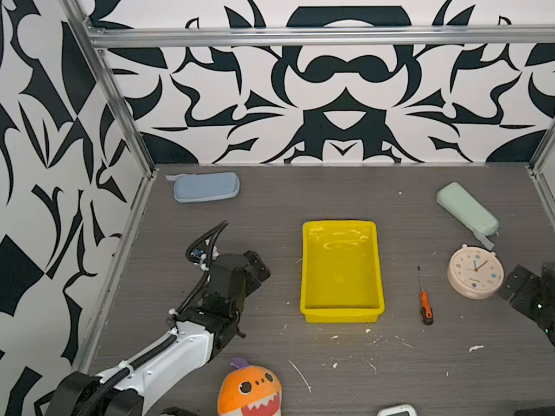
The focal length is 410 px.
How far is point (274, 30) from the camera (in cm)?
96.9
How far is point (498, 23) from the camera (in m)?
0.950
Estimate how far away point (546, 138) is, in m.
1.192
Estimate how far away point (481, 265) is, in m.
0.984
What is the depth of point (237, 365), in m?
0.798
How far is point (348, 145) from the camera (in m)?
1.236
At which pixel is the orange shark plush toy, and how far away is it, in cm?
(250, 400), 74.1 cm
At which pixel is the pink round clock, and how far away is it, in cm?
(473, 272), 98.0 cm
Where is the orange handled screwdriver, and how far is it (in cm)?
(426, 313), 91.4 cm
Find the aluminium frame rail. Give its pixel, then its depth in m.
(94, 37), 0.939 m
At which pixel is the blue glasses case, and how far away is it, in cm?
(205, 186), 114.6 cm
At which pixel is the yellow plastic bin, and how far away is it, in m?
(341, 281), 0.993 m
